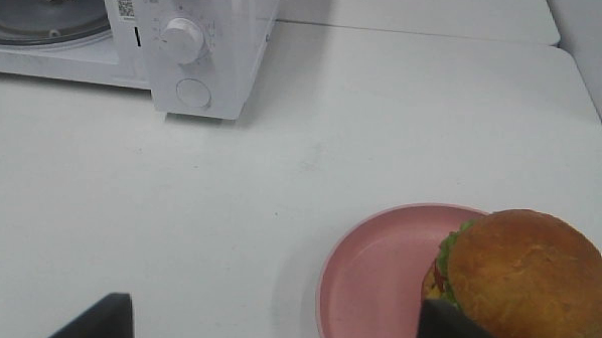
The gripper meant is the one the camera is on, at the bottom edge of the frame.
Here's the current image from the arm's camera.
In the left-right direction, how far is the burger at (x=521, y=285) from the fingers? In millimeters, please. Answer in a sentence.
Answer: Measured left/right from the fingertips, the burger at (x=521, y=285) sits 152 mm to the right.
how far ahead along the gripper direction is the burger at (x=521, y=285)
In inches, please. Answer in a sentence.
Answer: The fingertips would draw even with the burger at (x=521, y=285) after a forward move of 6.7 in.
